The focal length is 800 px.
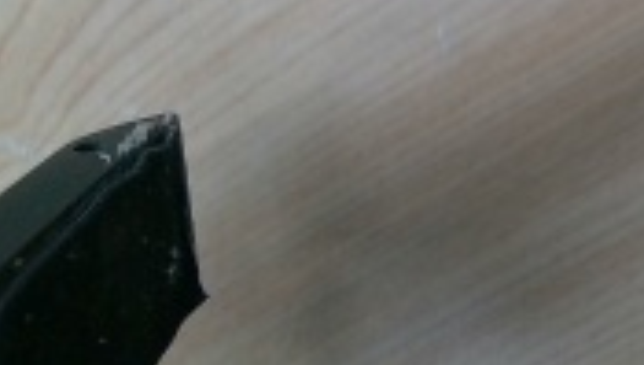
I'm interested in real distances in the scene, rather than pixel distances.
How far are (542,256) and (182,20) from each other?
6.4cm

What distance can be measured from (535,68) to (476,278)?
0.035m

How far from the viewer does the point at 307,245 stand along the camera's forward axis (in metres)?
0.129

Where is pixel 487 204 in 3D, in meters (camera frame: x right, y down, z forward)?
(0.025, 0.003, 0.118)

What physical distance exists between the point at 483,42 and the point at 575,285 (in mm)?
40

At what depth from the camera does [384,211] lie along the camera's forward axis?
123 mm

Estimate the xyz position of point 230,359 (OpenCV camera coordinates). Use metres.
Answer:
(-0.015, 0.029, 0.142)

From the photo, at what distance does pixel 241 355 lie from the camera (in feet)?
0.462

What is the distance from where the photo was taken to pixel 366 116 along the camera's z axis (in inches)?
4.66

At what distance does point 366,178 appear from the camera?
122 mm

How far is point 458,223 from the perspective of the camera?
121 mm

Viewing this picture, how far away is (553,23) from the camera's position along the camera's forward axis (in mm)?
104

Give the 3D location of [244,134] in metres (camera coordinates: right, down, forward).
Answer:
(-0.011, -0.007, 0.125)

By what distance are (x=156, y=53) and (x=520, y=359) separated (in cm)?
7.3

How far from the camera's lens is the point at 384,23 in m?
0.113

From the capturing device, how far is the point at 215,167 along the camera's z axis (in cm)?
12.9

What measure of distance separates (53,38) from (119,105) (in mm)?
14

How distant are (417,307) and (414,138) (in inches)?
1.12
